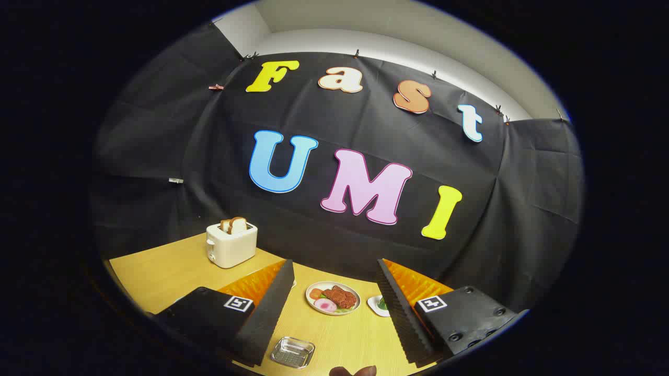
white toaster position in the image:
(231, 244)
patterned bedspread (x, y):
Not in this picture.
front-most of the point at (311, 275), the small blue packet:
Can't see any small blue packet.
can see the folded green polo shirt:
No.
